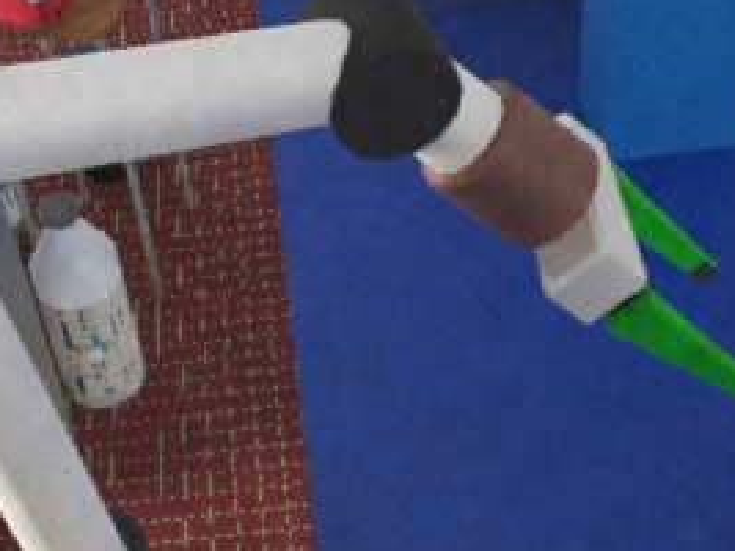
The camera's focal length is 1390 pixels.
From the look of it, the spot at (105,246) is 1.07 metres from the camera.
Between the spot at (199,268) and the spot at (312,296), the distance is 1.16 metres.
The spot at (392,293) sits 2.41 metres from the camera.
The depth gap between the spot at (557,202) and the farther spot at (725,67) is 1.69 metres.
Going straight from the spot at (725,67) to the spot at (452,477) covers 0.89 metres.
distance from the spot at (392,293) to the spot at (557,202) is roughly 1.63 metres
